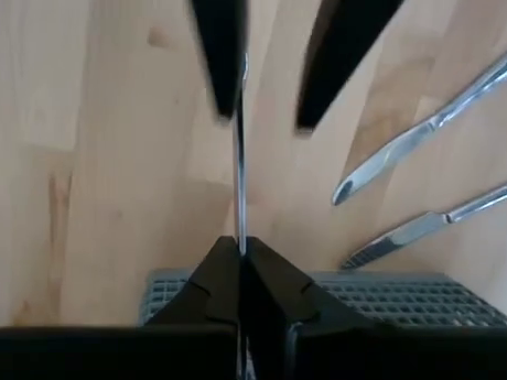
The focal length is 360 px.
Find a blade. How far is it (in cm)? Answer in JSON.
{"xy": [432, 220], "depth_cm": 34.2}
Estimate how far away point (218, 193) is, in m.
0.32
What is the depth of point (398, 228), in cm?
34.3
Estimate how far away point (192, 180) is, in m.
0.32
